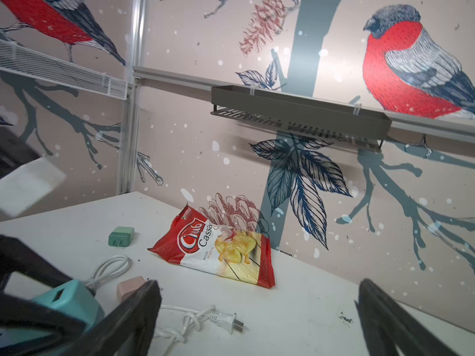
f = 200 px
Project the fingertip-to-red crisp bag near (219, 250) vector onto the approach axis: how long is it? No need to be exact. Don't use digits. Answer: Twenty-nine centimetres.
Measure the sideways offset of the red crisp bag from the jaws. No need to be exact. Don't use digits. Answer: Nine centimetres left.
